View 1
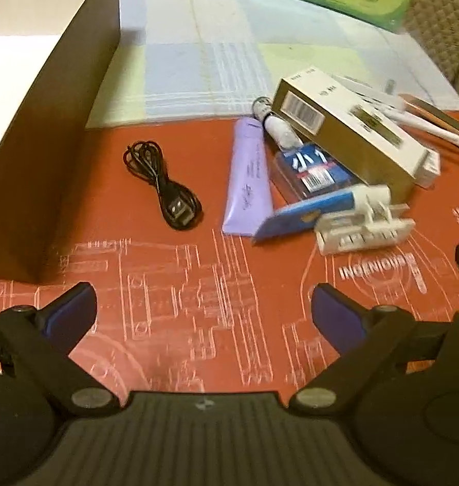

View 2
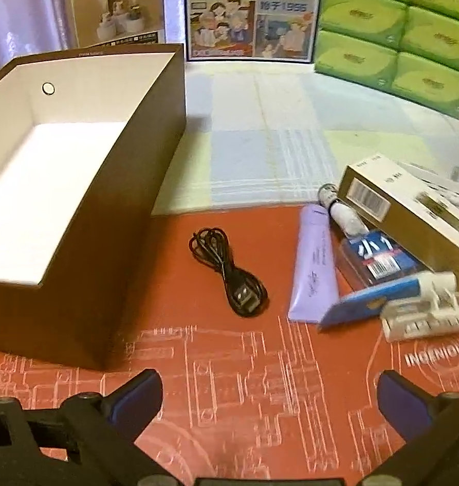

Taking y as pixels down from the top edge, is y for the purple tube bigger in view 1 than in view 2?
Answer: no
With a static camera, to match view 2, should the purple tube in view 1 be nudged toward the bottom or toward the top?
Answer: toward the bottom
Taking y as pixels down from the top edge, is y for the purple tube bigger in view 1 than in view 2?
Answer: no
